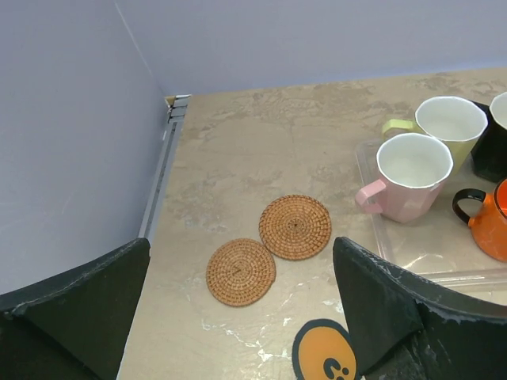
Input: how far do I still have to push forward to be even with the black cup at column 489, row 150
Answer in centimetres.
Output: 23.8 cm
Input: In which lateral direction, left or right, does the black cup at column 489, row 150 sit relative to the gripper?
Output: Right
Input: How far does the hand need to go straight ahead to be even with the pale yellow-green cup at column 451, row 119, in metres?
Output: 0.266 m
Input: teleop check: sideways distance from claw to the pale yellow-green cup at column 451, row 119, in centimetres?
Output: Right by 27.2 cm
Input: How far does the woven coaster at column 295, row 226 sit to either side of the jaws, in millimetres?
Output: Right by 66 mm
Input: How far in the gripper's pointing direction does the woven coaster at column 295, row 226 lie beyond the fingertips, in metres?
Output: 0.195 m
